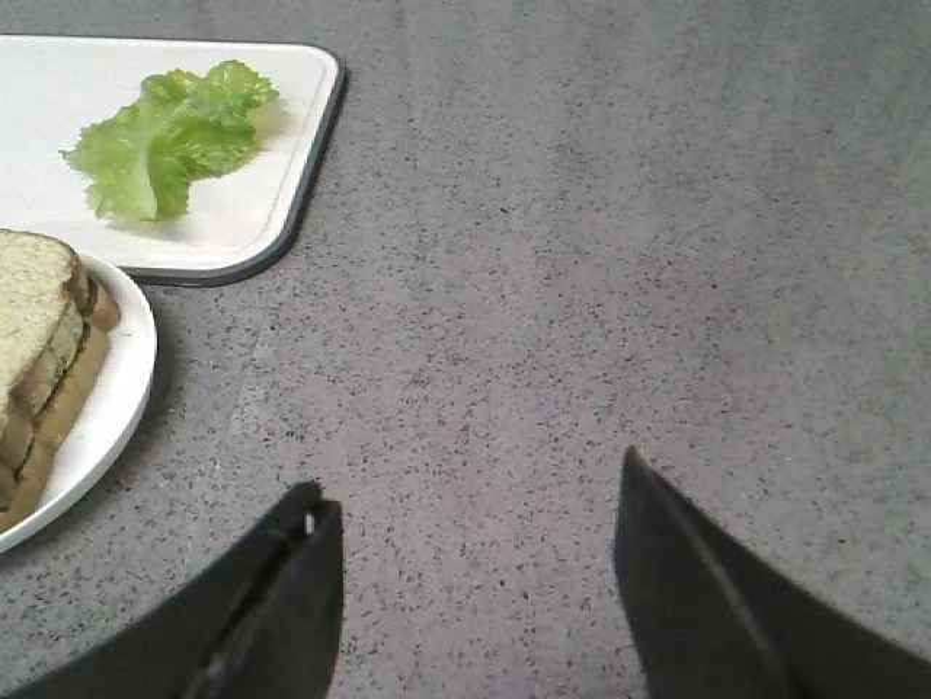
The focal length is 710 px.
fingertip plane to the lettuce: 35.3 centimetres.
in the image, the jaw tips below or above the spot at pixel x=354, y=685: Above.
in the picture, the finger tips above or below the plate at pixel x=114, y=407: Below.
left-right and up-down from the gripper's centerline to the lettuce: Left: 17.3 centimetres, then up: 3.1 centimetres.
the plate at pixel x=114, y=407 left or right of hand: Left.
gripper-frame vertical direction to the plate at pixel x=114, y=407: Down.
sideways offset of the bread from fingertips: Left: 18.2 centimetres.
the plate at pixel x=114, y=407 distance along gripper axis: 19.7 centimetres.
